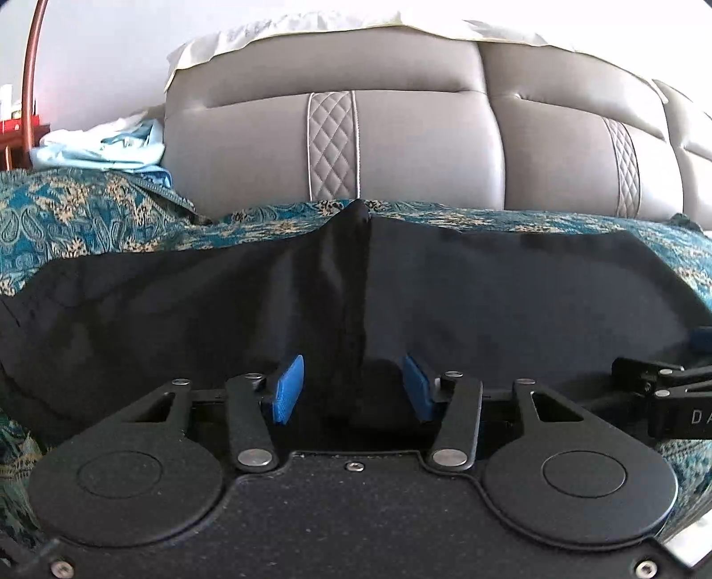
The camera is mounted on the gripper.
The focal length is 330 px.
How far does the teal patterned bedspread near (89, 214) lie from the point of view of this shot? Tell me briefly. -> The depth is 34.9 cm.
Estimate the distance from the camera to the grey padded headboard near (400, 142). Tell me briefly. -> 54.3 cm from the camera.
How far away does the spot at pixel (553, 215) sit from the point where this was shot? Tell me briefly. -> The camera is 44.2 cm from the spot at pixel (553, 215).
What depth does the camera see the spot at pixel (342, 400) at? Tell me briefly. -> Estimated at 15.0 cm.
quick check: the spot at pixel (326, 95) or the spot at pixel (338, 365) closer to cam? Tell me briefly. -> The spot at pixel (338, 365), I think.
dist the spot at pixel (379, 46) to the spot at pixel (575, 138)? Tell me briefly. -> I get 45.0 cm.
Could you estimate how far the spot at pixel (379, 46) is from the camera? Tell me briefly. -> It's roughly 54.0 cm from the lens.
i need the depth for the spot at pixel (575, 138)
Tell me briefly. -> Depth: 54.5 cm.
